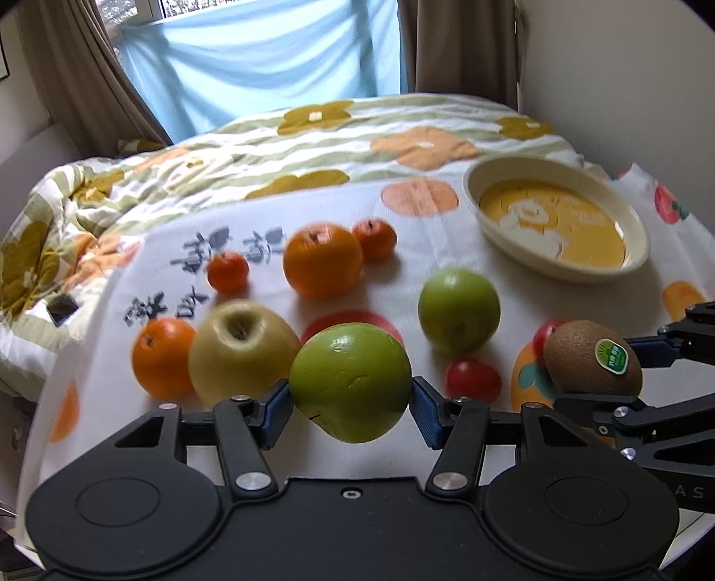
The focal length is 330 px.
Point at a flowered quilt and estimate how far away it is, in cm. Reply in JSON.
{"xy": [83, 222], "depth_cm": 77.0}
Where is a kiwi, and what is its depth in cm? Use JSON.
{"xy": [574, 368], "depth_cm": 14.4}
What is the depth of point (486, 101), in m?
1.09
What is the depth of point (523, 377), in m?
0.20
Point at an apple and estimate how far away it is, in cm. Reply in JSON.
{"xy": [351, 376], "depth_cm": 12.2}
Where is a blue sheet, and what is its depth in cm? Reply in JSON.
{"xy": [202, 69], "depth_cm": 114.2}
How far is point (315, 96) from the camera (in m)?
1.35
